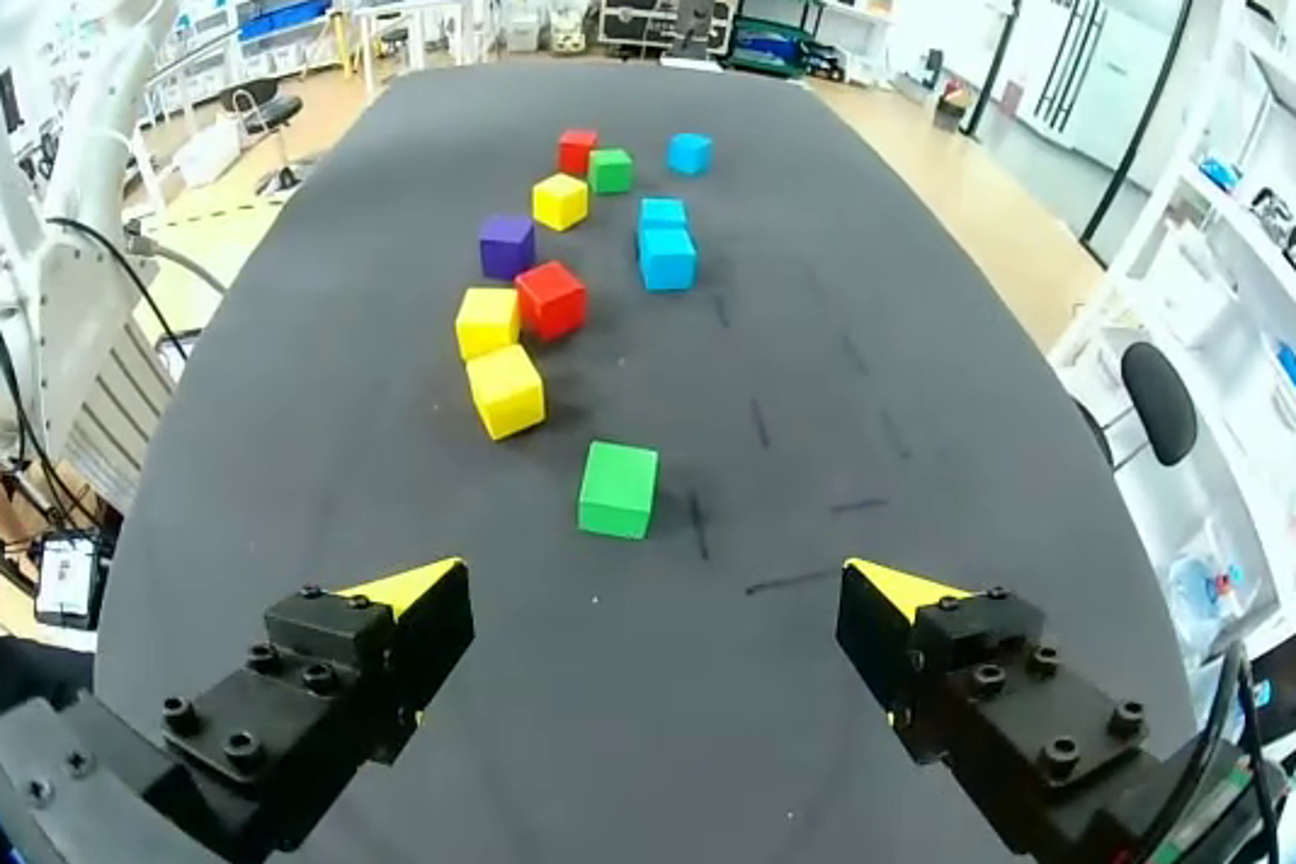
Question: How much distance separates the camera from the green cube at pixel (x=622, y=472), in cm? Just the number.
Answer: 21.3

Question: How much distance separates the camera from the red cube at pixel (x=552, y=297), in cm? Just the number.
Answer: 27.7

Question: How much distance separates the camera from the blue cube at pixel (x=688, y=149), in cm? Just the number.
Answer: 44.2

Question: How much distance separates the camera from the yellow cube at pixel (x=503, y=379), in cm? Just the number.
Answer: 23.4

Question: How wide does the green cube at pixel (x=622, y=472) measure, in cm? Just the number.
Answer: 2.9

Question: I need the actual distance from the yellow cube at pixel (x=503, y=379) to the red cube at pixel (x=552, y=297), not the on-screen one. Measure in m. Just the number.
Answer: 0.065

